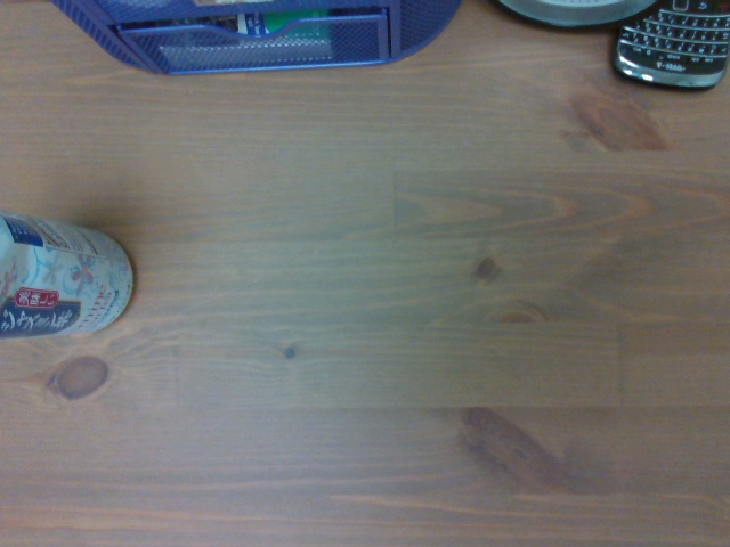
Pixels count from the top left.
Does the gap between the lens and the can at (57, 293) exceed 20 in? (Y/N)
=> N
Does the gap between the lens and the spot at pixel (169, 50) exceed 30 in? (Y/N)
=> N
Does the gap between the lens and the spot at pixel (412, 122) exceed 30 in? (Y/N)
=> N
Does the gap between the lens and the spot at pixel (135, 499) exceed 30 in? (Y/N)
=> N
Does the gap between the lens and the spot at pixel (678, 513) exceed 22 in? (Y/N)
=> N
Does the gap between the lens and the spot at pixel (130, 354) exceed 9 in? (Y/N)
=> Y
